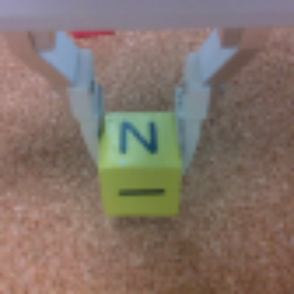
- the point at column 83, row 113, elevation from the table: 71 mm
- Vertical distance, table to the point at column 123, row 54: 0 mm
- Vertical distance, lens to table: 177 mm
